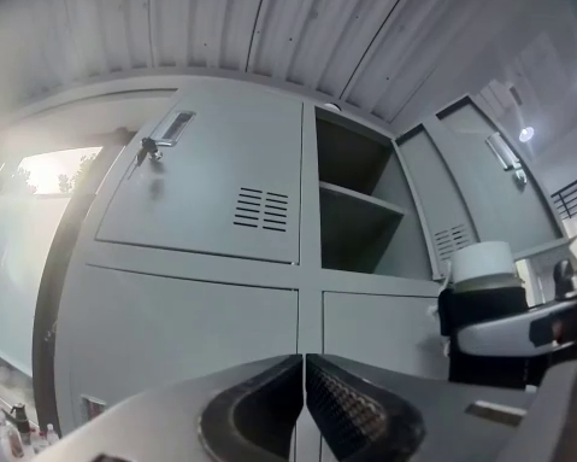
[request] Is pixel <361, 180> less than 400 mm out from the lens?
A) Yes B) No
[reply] B)
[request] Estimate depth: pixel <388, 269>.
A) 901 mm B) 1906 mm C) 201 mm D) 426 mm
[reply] D)
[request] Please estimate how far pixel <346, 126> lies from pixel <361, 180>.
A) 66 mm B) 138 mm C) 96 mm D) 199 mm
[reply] D)
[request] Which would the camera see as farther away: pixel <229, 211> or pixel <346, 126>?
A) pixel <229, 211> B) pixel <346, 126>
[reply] B)
